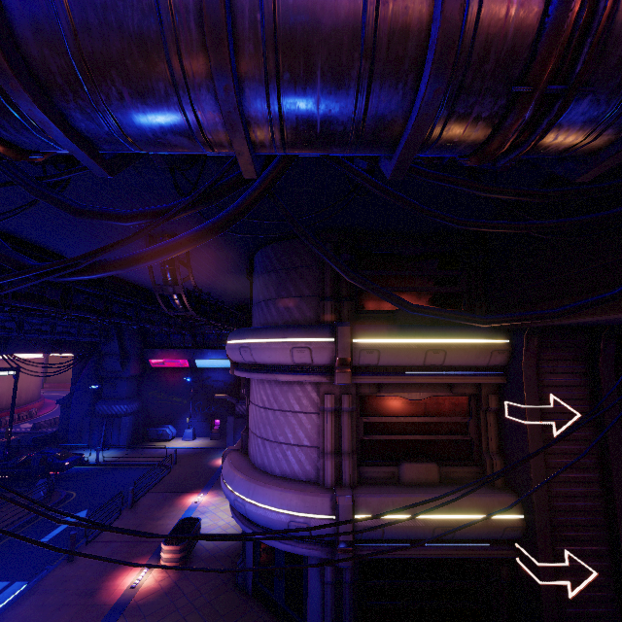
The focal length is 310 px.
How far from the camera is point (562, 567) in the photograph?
8000 mm

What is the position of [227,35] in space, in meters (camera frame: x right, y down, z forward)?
(-0.54, -1.80, 2.03)

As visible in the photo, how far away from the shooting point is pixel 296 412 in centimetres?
980

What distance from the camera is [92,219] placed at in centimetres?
383

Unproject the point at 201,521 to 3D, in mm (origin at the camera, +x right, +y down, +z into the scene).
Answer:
(-5576, 10730, 15859)

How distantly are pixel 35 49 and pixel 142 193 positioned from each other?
256 inches

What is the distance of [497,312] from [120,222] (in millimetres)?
9317

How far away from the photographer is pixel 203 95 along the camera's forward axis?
2488 mm

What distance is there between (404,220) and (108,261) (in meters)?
8.45

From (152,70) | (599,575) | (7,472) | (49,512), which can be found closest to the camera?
(152,70)

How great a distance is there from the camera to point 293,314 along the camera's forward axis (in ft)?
33.7

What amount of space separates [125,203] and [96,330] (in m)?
21.8

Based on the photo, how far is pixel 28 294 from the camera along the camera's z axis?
1052 cm

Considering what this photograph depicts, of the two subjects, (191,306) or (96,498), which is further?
(96,498)

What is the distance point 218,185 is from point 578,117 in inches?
143

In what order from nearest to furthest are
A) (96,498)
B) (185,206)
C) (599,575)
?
(185,206)
(599,575)
(96,498)

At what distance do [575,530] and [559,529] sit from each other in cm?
43

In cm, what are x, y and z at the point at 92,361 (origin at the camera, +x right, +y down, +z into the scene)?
(-2121, 487, 3023)

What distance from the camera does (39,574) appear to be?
12023 mm

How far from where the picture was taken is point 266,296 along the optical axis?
1102cm

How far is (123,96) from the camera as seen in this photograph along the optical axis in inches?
98.1

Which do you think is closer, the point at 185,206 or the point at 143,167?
the point at 185,206

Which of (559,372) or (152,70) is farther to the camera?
(559,372)
